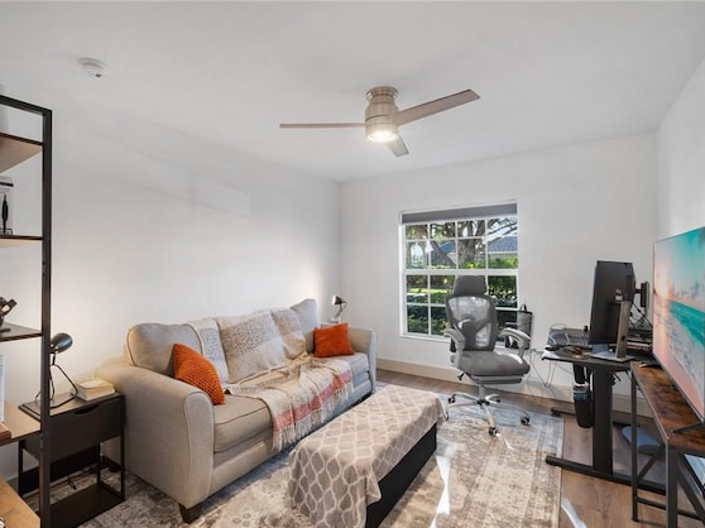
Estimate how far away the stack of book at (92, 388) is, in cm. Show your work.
Endpoints: (76, 395), (113, 385)
Actual size: about 22.4 cm
Size in pixels = sqrt((113 - 76)^2 + (395 - 385)^2) = 38 px
Focal length: about 360 px
Distance from the camera = focal length * actual size / size in pixels = 360 * 22.4 / 38 = 212.2 cm
